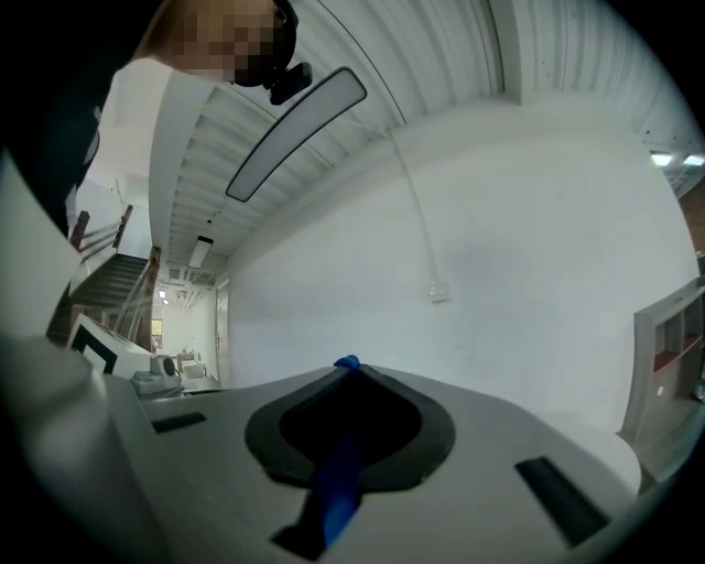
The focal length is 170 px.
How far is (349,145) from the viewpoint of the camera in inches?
46.38

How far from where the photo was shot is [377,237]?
958mm

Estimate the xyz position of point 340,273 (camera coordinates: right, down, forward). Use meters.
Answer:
(-0.080, -0.064, 1.085)

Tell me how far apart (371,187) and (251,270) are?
187.4cm

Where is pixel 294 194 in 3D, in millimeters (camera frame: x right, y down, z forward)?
(-658, -1006, 1681)

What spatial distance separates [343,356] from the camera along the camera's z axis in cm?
98.2

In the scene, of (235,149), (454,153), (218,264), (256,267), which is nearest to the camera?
(454,153)

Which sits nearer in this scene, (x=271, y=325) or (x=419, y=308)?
(x=419, y=308)

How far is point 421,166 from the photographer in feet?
2.756

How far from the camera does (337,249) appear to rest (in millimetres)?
1134

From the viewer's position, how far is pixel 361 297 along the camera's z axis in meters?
0.965

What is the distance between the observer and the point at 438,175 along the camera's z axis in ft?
2.535

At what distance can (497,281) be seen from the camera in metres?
0.573

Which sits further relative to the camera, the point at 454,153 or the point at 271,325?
the point at 271,325

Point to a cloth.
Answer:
(336, 486)

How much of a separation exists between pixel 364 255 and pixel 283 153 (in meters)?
0.853

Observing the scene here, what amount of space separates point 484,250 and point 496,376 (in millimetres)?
548

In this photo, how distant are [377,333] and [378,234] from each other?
0.572 meters
